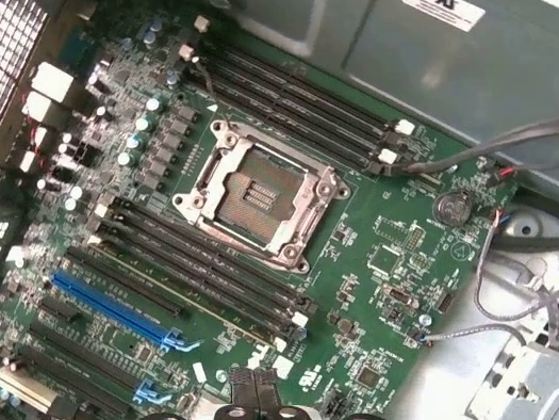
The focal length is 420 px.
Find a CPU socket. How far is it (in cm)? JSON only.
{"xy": [259, 197], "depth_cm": 28.1}
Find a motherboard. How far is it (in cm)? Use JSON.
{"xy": [216, 229], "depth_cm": 28.5}
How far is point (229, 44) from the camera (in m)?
0.28
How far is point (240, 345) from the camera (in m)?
0.29
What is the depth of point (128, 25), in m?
0.29
